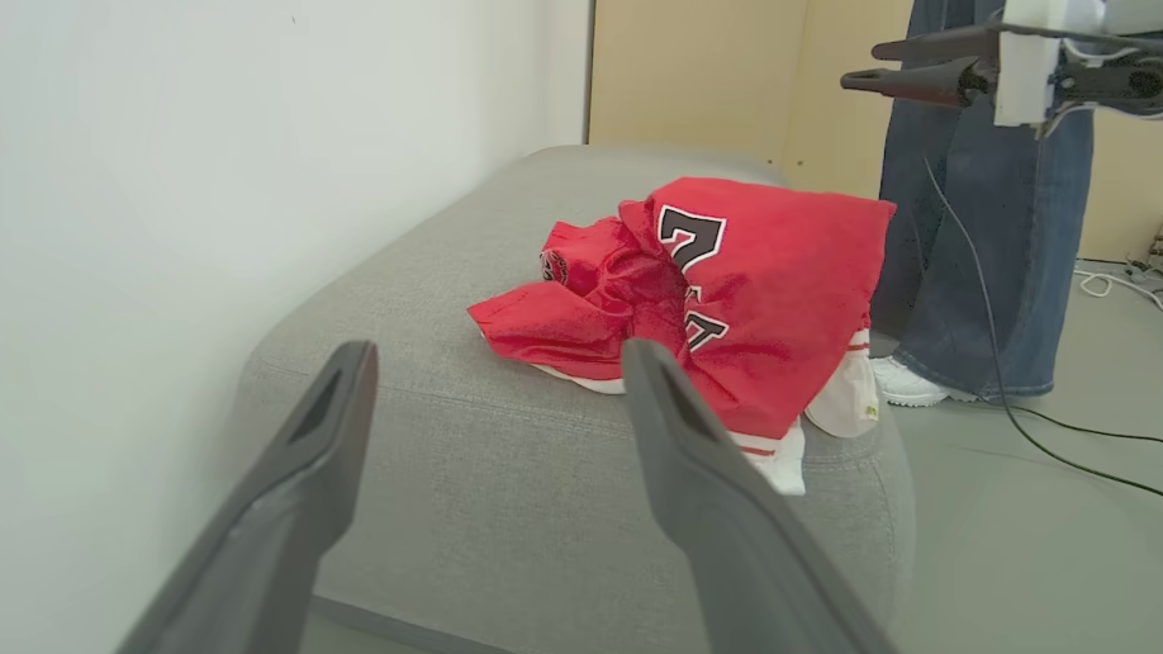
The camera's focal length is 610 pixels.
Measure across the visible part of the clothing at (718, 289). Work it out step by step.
Real span: about 23.0 cm
Edge pixels: (555, 226), (852, 341)
Span in the image = sqrt((852 - 555)^2 + (341 - 226)^2) = 318 px
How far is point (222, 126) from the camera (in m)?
0.562
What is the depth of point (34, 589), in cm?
46.1
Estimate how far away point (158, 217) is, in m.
0.517
